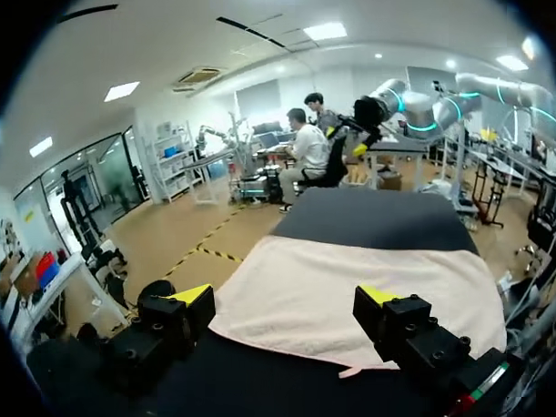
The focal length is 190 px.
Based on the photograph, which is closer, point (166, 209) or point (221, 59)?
point (221, 59)

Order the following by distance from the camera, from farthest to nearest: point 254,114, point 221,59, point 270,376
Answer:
point 254,114
point 221,59
point 270,376

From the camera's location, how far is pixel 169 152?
3.550 meters

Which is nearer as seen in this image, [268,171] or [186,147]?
[268,171]

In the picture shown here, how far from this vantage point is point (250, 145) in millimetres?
3050

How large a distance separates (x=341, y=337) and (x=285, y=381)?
0.425 feet

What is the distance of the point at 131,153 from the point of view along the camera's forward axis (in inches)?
145.69

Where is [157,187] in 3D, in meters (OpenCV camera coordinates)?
(-2.729, -0.506, 3.757)

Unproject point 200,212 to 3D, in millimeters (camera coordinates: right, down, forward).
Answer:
(-1232, 59, 2903)

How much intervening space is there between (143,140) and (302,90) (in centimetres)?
381.4

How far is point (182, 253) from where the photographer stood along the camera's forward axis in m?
1.969

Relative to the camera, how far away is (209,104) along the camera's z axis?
4.257 metres

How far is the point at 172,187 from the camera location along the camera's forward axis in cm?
379.8

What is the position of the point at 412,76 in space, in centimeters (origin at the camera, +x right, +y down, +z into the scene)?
(295.4, -297.4, 272.5)

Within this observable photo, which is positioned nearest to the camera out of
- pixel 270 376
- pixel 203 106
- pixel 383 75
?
pixel 270 376

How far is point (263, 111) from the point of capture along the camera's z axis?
4.712 metres

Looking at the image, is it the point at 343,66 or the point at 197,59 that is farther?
the point at 343,66

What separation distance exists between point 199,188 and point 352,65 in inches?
178.77

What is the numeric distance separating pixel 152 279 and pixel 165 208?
221.1 cm

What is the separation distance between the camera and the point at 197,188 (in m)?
4.167

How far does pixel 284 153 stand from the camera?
7.120ft

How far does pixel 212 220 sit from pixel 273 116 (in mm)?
3462

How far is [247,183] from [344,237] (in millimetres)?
2349
